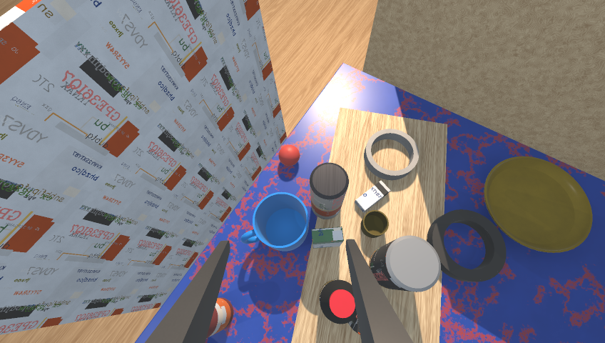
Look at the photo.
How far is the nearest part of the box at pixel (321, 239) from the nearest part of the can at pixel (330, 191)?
3 cm

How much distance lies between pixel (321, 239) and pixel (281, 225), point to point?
10 cm

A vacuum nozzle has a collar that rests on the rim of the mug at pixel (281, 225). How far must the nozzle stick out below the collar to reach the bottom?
8 cm

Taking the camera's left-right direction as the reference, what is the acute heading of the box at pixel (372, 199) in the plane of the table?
37 degrees

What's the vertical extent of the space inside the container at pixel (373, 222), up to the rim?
3 cm

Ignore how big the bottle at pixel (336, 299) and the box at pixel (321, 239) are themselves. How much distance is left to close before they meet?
5 cm

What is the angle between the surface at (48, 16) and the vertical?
0 degrees

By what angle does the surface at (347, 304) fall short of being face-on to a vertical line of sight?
0 degrees

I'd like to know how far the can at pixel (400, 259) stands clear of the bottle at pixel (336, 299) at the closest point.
4 cm

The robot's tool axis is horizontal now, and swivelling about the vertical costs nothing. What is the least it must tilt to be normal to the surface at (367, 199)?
90 degrees

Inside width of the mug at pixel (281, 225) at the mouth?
8 cm

